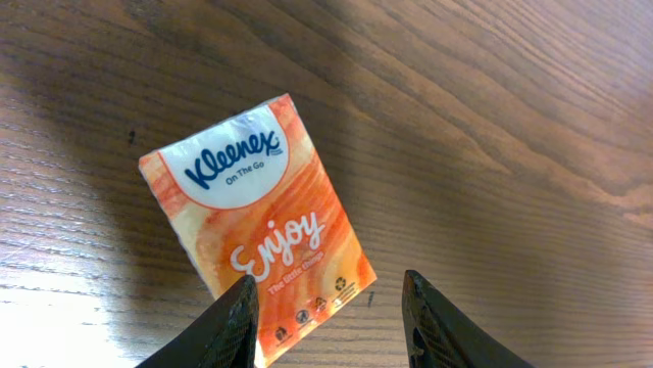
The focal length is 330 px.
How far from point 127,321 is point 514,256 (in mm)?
197

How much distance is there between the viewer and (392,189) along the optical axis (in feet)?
0.51

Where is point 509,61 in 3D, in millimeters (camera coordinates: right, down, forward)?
(113, -73, 200)

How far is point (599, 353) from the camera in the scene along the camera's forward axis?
0.745 ft

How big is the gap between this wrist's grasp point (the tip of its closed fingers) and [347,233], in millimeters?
28

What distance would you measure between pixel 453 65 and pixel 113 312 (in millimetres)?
188

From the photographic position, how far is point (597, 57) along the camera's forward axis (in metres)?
0.25

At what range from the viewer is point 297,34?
0.14 m

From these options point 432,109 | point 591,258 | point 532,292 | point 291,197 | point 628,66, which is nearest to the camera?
point 291,197

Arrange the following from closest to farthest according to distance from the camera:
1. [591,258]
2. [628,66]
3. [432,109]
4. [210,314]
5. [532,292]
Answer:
[210,314]
[432,109]
[532,292]
[591,258]
[628,66]

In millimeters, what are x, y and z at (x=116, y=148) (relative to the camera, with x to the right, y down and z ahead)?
(-68, -11, 109)

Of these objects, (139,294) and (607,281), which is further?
(607,281)

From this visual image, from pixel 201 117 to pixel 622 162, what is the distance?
0.31 meters

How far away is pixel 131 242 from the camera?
0.358ft

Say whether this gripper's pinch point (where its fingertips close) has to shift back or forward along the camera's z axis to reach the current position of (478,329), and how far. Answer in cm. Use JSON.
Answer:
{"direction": "back", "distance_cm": 3.1}

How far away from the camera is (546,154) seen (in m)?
0.21

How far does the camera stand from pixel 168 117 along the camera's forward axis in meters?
0.12

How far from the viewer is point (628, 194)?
0.840 ft

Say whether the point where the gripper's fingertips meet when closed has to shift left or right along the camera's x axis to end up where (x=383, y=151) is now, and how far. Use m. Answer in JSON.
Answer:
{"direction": "right", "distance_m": 0.028}

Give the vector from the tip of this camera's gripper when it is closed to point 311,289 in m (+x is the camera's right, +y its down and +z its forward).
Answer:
(-0.004, 0.000, 0.013)

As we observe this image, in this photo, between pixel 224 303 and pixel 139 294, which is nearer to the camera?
pixel 224 303

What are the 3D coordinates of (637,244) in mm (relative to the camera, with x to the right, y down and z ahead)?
(247, 49, 259)

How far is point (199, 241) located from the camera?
0.09m

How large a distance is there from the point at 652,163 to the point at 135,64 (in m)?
0.38

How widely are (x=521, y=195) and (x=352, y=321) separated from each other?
131 millimetres

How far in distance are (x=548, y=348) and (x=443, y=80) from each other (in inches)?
6.94

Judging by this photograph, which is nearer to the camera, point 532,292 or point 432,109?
point 432,109
